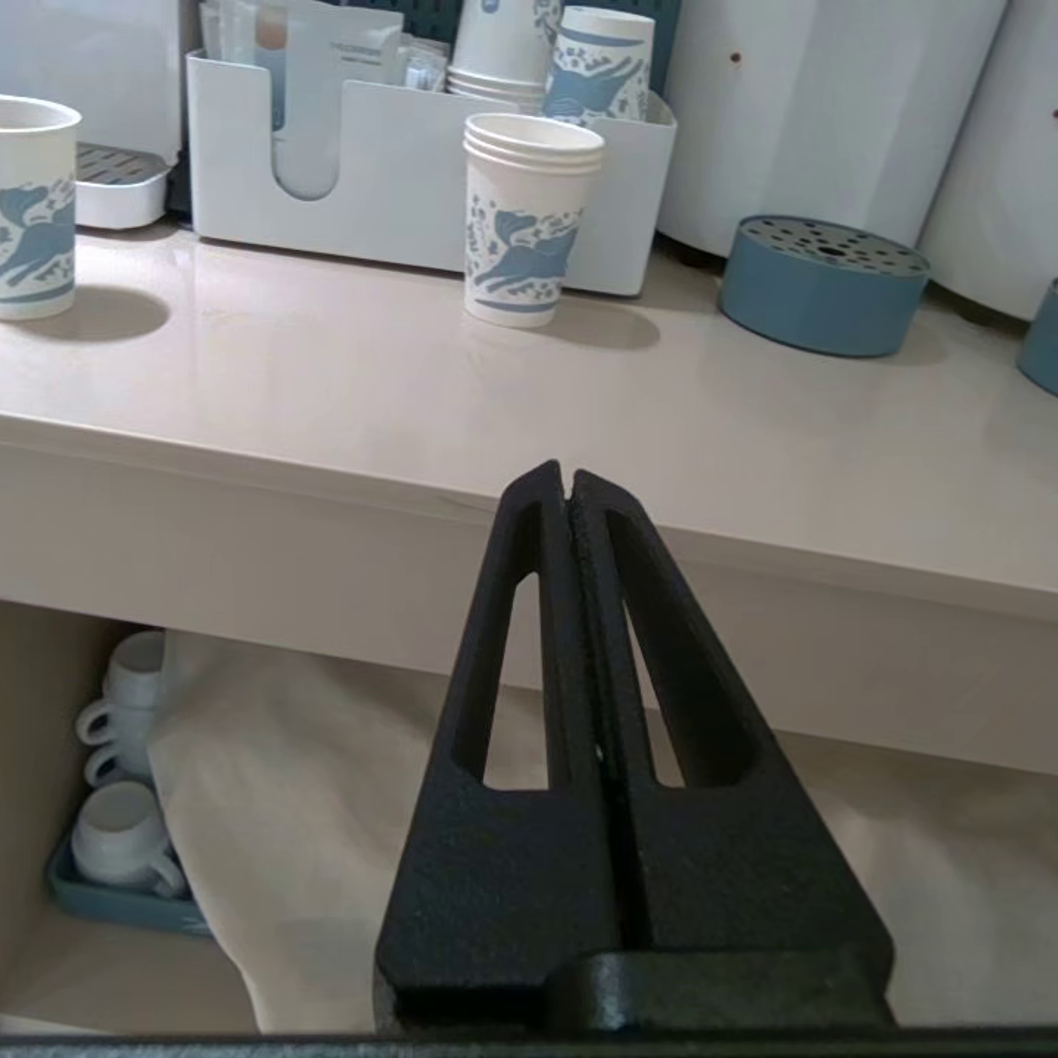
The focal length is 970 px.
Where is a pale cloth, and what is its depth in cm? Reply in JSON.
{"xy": [290, 739], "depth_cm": 68.8}
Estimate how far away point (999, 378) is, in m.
0.578
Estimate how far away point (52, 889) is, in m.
0.726
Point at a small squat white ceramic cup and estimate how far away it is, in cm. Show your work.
Location: (532, 156)
Opposite edges: (534, 118), (534, 326)
Size in pixels = 326 - 118 = 208 px
Real size ≈ 11.0 cm
Depth = focal length · real size / size in pixels = 970 · 11.0 / 208 = 51.3 cm
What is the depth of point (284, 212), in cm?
57.5
